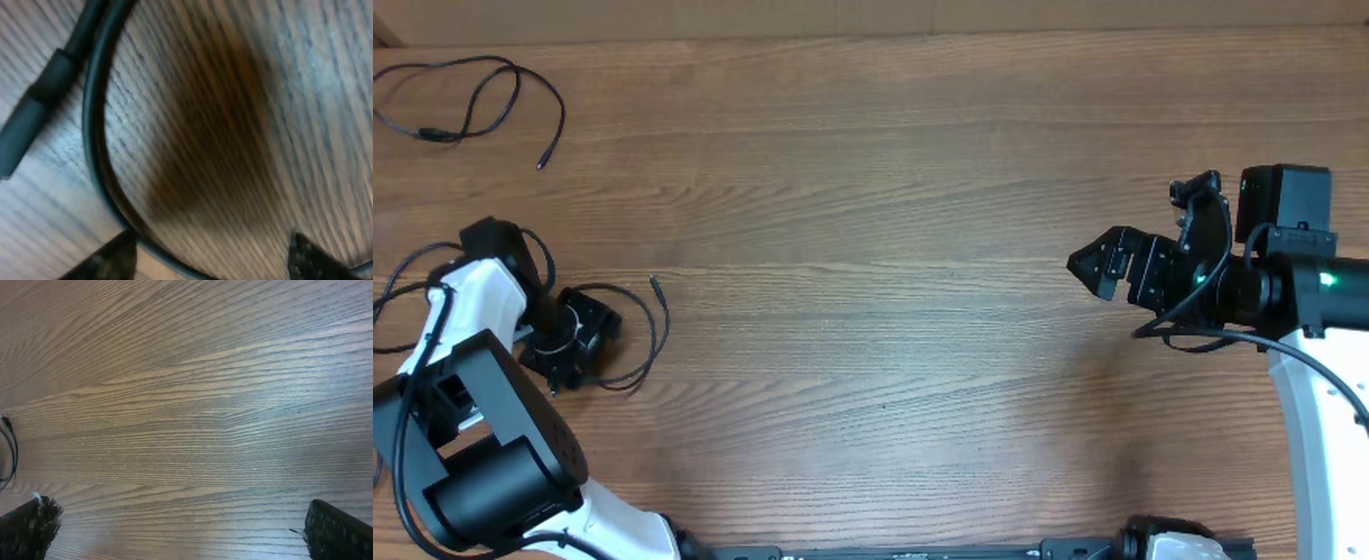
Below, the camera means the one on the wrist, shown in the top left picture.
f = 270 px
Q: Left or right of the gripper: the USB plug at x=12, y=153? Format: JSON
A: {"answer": "left"}
